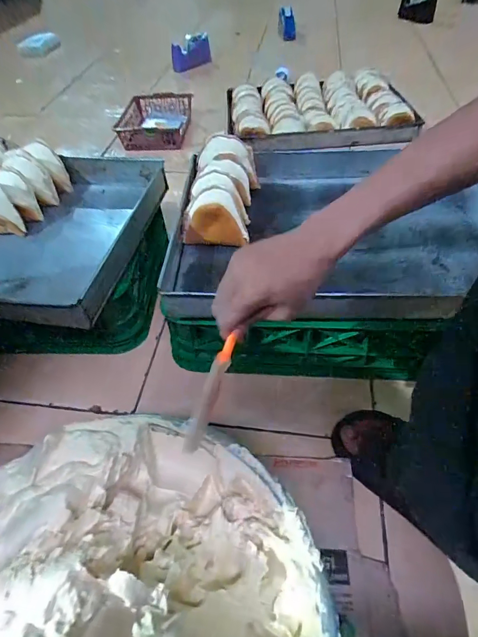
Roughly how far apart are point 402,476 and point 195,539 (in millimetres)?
306

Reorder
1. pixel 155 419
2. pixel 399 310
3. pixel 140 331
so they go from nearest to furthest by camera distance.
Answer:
pixel 155 419, pixel 399 310, pixel 140 331

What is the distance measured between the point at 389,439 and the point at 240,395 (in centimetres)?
24.8

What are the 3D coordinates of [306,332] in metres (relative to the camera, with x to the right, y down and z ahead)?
(0.109, 0.022, 0.608)

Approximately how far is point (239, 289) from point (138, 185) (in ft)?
1.912

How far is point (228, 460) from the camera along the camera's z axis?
0.423 m

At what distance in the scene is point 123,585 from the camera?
0.292m

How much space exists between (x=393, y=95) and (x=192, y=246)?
110.4cm

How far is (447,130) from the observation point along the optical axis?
1.118ft

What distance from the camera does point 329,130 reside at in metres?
1.212

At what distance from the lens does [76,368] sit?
715mm

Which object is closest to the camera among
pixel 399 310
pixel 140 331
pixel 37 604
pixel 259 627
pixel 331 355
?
pixel 37 604

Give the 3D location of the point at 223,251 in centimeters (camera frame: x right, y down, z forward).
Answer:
(-2.7, -12.3, 69.1)

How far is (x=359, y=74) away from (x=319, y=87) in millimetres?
146

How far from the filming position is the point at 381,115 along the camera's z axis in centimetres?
123.8

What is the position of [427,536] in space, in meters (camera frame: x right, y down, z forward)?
(0.252, 0.292, 0.505)

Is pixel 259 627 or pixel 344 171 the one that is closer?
pixel 259 627

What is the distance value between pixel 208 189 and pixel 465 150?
42.7cm

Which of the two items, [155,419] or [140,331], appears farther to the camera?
[140,331]

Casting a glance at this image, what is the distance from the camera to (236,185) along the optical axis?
2.394ft

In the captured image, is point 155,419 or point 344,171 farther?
point 344,171

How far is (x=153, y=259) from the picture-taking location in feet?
2.636

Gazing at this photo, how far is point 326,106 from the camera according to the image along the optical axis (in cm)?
133.4
